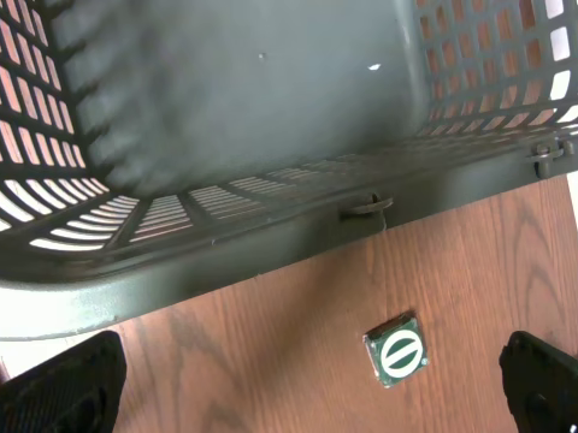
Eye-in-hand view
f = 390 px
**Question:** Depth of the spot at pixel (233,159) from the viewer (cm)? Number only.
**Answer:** 40.7

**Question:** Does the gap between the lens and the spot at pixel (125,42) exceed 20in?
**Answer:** no

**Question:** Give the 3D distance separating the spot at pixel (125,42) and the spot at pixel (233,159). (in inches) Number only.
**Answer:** 5.8

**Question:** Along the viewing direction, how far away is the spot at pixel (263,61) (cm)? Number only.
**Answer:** 41.1

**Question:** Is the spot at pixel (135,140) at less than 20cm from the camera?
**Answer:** no

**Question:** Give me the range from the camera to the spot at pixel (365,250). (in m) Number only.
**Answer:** 0.468

